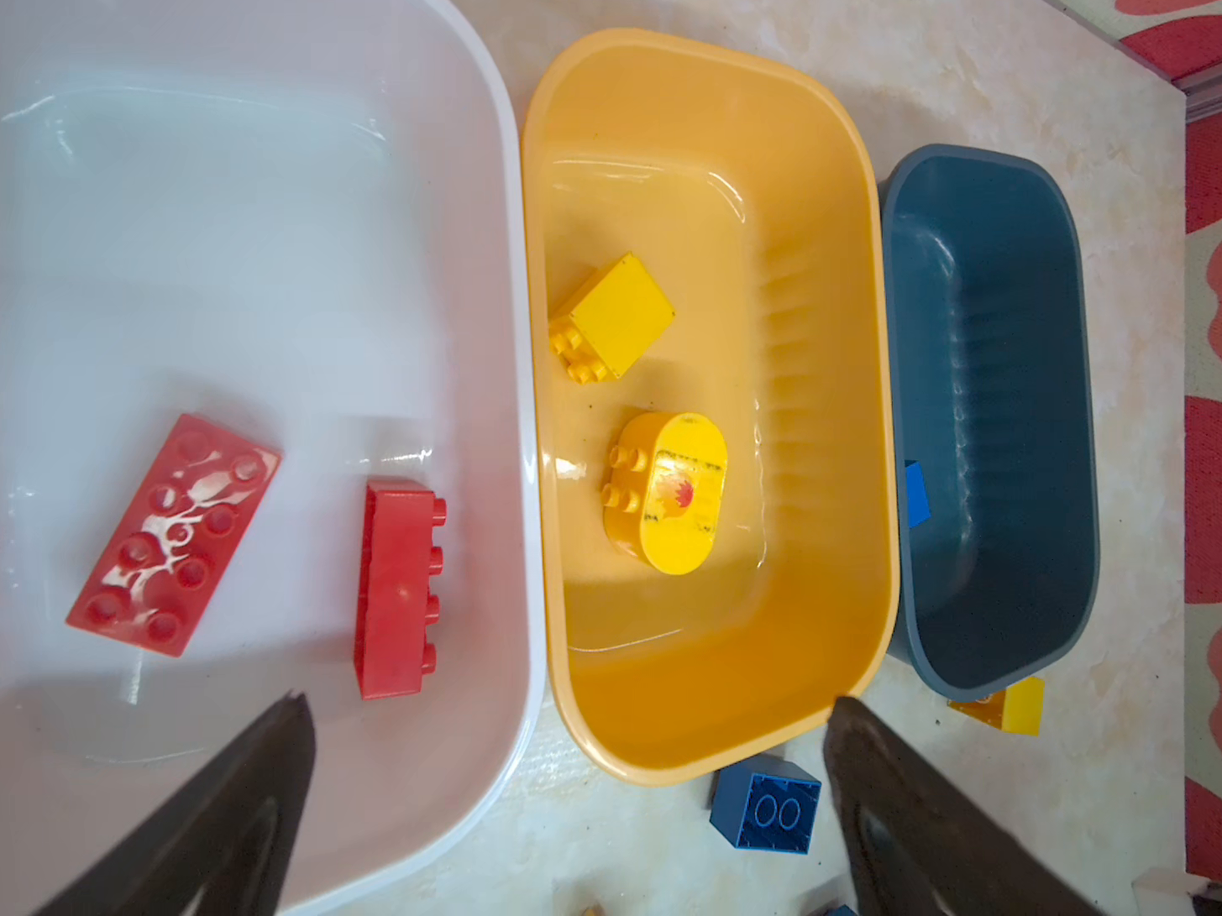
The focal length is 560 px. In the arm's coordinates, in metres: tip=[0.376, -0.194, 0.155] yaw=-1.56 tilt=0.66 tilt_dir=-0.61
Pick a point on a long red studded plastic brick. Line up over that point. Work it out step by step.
Long red studded plastic brick: at (179, 532)
Spot straight below the gripper: (431, 580)
Gap right in the image: about -0.074 m
Gap up in the image: about 0.018 m
Image right, in the arm's axes = (cos(yaw), sin(yaw)) = (cos(-1.56), sin(-1.56)) = (0.011, -1.000)
Image up, in the arm's axes = (-sin(yaw), cos(yaw)) = (1.000, 0.011)
Move = gap right * image right + gap up * image up = -0.074 * (0.011, -1.000) + 0.018 * (1.000, 0.011) = (0.017, 0.074) m
Goal = tip + move = (0.376, -0.194) + (0.017, 0.074) = (0.393, -0.120) m
Distance to move = sqrt(0.017^2 + 0.074^2) = 0.076 m
Lined up to begin with (within 0.02 m)? 0.076 >= 0.02, so no
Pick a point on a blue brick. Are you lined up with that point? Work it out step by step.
Blue brick: at (767, 795)
Spot straight below the gripper: (431, 580)
Gap right in the image: about 0.164 m
Gap up in the image: about -0.115 m
Image right, in the arm's axes = (cos(yaw), sin(yaw)) = (cos(-1.56), sin(-1.56)) = (0.011, -1.000)
Image up, in the arm's axes = (-sin(yaw), cos(yaw)) = (1.000, 0.011)
Move = gap right * image right + gap up * image up = 0.164 * (0.011, -1.000) + (-0.115) * (1.000, 0.011) = (-0.113, -0.165) m
Goal = tip + move = (0.376, -0.194) + (-0.113, -0.165) = (0.263, -0.359) m
Distance to move = sqrt((-0.113)^2 + (-0.165)^2) = 0.200 m
Lined up (within 0.02 m)? 0.200 >= 0.02, so no
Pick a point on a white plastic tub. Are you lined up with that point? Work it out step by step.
White plastic tub: at (145, 141)
Spot straight below the gripper: (431, 580)
Gap right in the image: about -0.091 m
Gap up in the image: about 0.137 m
Image right, in the arm's axes = (cos(yaw), sin(yaw)) = (cos(-1.56), sin(-1.56)) = (0.011, -1.000)
Image up, in the arm's axes = (-sin(yaw), cos(yaw)) = (1.000, 0.011)
Move = gap right * image right + gap up * image up = -0.091 * (0.011, -1.000) + 0.137 * (1.000, 0.011) = (0.136, 0.093) m
Goal = tip + move = (0.376, -0.194) + (0.136, 0.093) = (0.512, -0.101) m
Distance to move = sqrt(0.136^2 + 0.093^2) = 0.165 m
Lined up (within 0.02 m)? 0.165 >= 0.02, so no
